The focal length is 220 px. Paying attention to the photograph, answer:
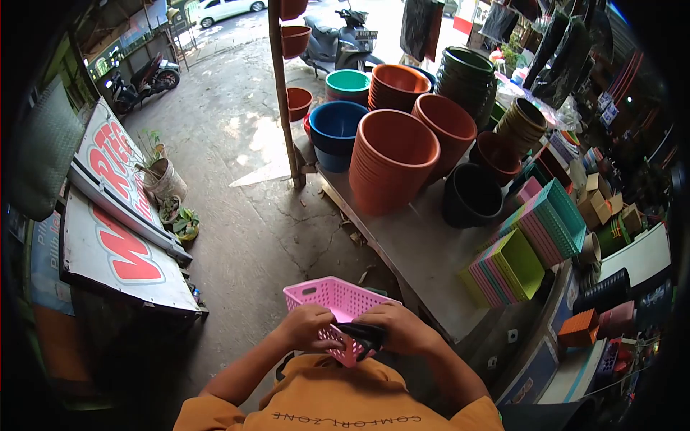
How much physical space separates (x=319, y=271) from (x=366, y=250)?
0.347m

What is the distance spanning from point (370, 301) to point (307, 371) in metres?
0.233

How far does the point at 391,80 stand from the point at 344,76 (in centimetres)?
28.7

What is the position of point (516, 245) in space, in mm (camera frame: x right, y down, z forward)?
(1517, 243, 1539)

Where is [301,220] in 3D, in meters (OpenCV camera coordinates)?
(-0.319, 0.016, 1.560)

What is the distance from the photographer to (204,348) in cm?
108.6

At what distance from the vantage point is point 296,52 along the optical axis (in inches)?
26.46

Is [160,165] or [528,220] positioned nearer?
[528,220]

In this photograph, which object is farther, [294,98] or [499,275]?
[294,98]

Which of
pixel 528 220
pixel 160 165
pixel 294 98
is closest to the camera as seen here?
pixel 528 220

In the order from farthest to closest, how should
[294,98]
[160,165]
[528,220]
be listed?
[160,165] → [294,98] → [528,220]

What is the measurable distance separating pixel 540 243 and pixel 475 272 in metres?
0.331

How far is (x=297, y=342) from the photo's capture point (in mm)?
354

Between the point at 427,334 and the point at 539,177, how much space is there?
1.491 m

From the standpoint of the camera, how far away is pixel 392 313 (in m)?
0.338

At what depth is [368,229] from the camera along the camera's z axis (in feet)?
3.530

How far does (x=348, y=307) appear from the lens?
0.590 metres

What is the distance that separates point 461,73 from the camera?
775mm

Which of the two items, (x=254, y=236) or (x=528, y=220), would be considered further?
(x=254, y=236)

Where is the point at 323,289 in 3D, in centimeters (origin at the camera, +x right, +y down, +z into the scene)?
(-6.8, 21.2, 63.5)

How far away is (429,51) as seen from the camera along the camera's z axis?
24.85 inches

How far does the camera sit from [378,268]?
144.2cm

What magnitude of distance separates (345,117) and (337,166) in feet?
0.843
